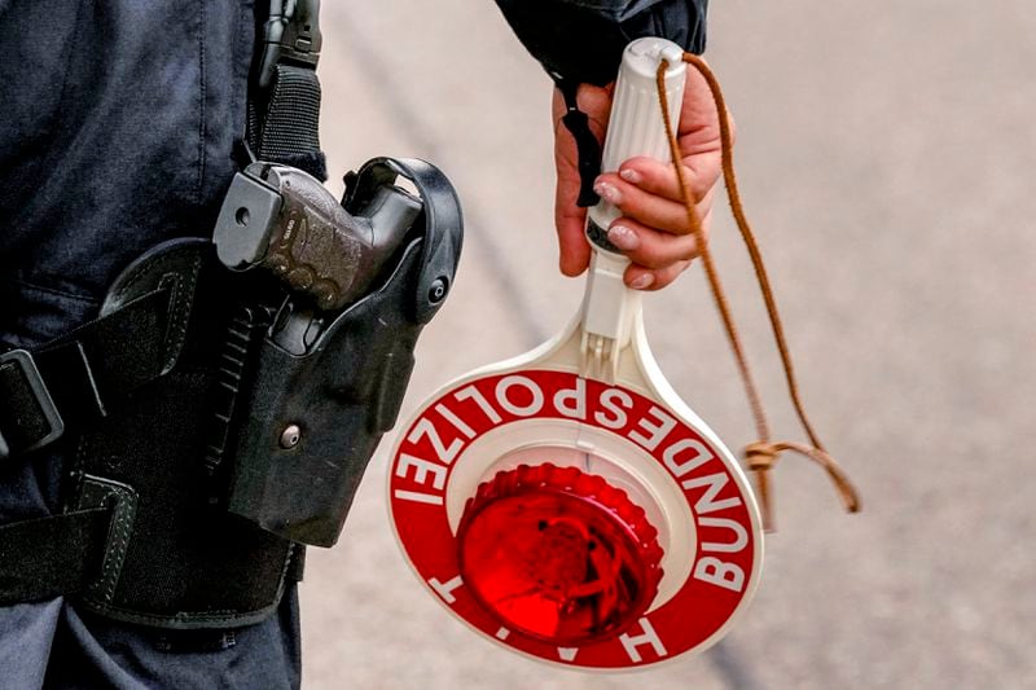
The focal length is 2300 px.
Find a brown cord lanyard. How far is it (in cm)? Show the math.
Position in the image: (762, 426)
Edges: (684, 53), (851, 511)
Apparent size = √((851 − 684)² + (511 − 53)²) = 487 px
Real size ≈ 20.6 cm
Distance = focal length × real size / apparent size = 2300 × 20.6 / 487 = 97.3 cm
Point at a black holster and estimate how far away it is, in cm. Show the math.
Position in the image: (249, 423)
Edges: (105, 614), (435, 171)
Apparent size = √((435 − 105)² + (614 − 171)²) = 552 px
Real size ≈ 23.7 cm
Distance = focal length × real size / apparent size = 2300 × 23.7 / 552 = 98.8 cm
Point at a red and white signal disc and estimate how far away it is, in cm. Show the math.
Position in the image: (598, 449)
Edges: (402, 436), (759, 571)
Apparent size = √((759 − 402)² + (571 − 436)²) = 382 px
Real size ≈ 16.7 cm
Distance = focal length × real size / apparent size = 2300 × 16.7 / 382 = 100.5 cm
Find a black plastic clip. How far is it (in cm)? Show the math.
Position in the image: (580, 141)
Edges: (567, 79), (595, 205)
Apparent size = √((595 − 567)² + (205 − 79)²) = 129 px
Real size ≈ 5.6 cm
Distance = focal length × real size / apparent size = 2300 × 5.6 / 129 = 99.8 cm
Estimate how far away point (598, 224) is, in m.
0.990
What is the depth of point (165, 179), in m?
0.945
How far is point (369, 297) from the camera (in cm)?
97.4
